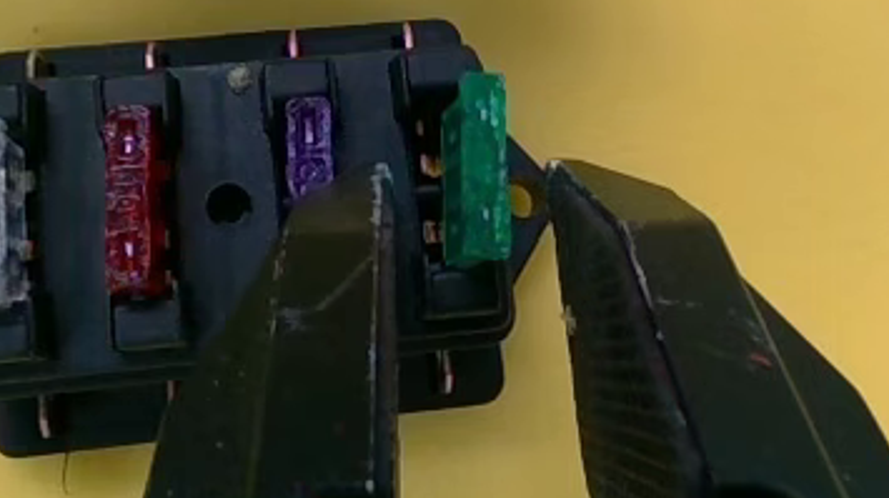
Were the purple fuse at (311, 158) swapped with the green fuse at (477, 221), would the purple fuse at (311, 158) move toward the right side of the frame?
yes

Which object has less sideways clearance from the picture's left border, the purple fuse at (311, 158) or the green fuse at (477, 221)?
the purple fuse

